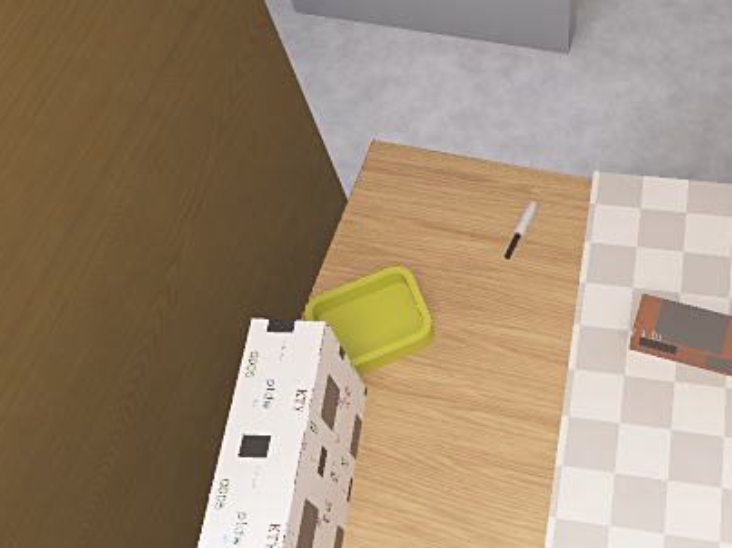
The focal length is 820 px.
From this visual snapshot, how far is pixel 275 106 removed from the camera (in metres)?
0.87

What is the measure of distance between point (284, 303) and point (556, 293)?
0.34m

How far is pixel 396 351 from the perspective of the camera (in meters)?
0.79

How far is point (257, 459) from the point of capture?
2.030 ft

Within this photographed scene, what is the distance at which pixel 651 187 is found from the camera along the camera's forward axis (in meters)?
0.83

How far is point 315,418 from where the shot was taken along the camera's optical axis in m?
0.64

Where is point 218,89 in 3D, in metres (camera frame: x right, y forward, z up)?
(-0.128, 0.770, 0.164)

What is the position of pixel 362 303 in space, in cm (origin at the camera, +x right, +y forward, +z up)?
(-0.3, 83.7, -3.1)

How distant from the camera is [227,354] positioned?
0.88 meters

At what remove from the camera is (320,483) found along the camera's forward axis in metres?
0.66

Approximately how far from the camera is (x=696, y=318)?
0.72 metres

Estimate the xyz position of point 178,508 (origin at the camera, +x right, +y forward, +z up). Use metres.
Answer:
(-0.182, 0.853, -0.234)

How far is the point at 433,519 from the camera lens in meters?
0.72
